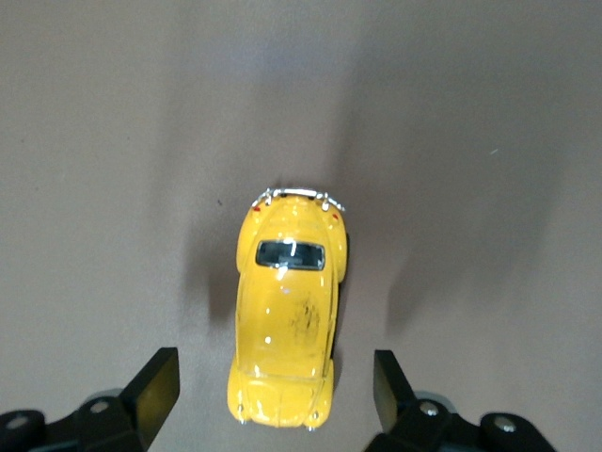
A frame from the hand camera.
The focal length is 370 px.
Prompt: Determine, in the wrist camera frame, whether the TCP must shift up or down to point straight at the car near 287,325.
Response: To point straight at the car near 287,325, the robot's hand shifts in its camera picture up.

